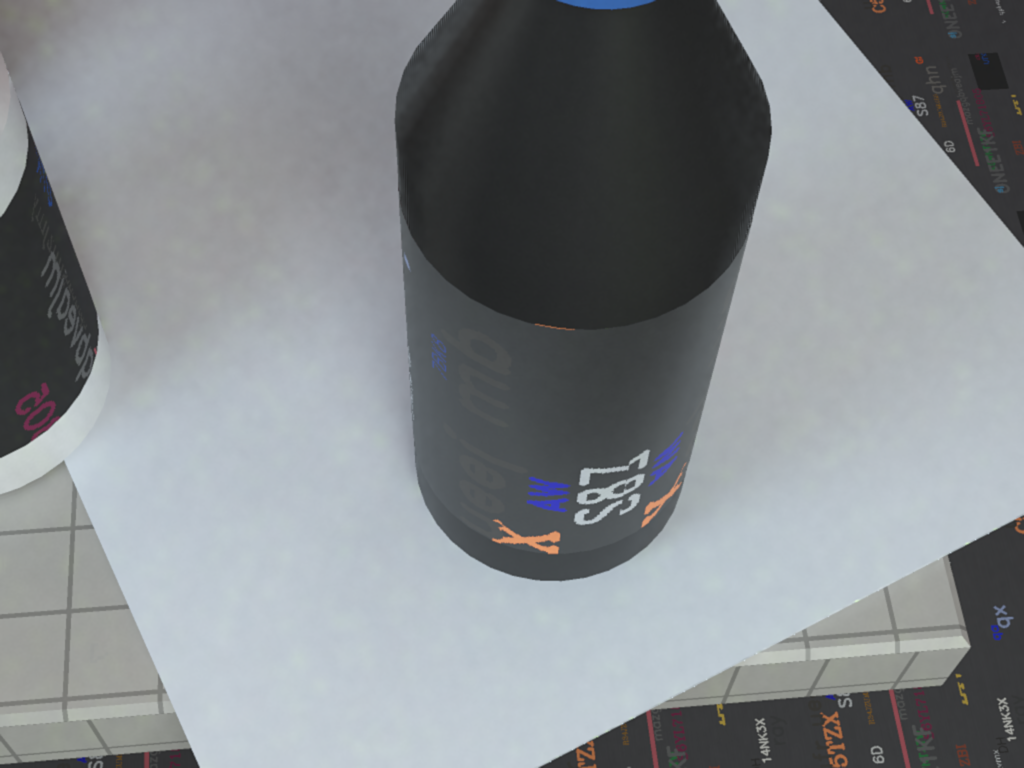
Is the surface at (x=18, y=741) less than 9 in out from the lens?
no
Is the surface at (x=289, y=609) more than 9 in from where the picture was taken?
yes
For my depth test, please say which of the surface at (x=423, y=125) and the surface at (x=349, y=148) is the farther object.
It's the surface at (x=349, y=148).
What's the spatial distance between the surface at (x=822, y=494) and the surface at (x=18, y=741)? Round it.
It comes to 7 in.
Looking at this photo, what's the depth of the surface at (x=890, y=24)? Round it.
Looks like 55 in.
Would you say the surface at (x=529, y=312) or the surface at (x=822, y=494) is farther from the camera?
The surface at (x=822, y=494) is farther.
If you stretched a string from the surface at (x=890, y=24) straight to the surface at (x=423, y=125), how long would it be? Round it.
My estimate is 48 in.
